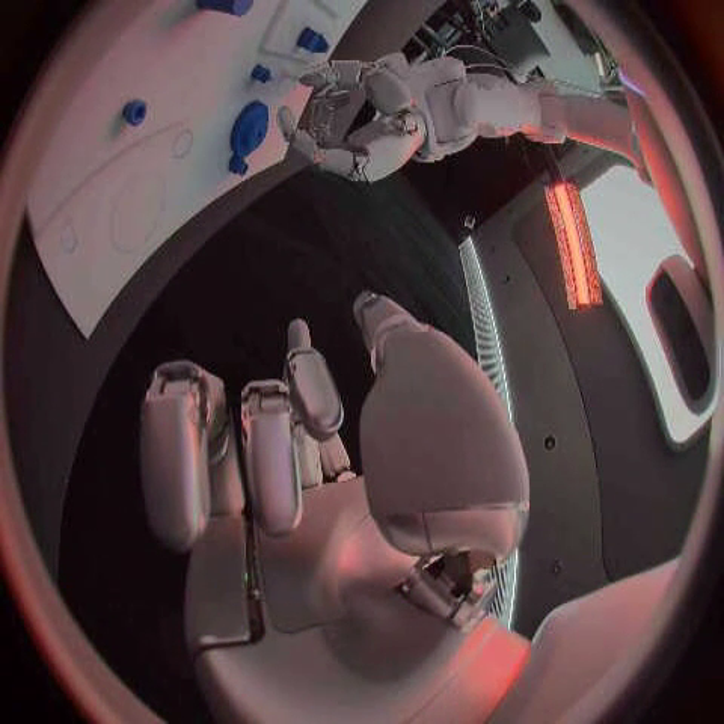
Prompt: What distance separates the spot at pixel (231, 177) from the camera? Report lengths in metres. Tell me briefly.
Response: The spot at pixel (231, 177) appears at a camera distance of 0.208 metres.

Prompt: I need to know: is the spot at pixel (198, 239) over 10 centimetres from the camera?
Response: Yes

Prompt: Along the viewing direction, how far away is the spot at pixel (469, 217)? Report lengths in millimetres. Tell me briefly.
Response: The estimated depth of the spot at pixel (469, 217) from the camera is 2755 millimetres.

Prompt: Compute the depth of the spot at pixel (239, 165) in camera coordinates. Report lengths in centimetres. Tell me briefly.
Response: From where the picture was taken, the spot at pixel (239, 165) is about 18.9 centimetres away.

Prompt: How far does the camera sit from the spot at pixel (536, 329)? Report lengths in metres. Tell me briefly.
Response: From the viewpoint of this photo, the spot at pixel (536, 329) is 1.500 metres away.

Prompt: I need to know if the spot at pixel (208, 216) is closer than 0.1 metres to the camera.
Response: No

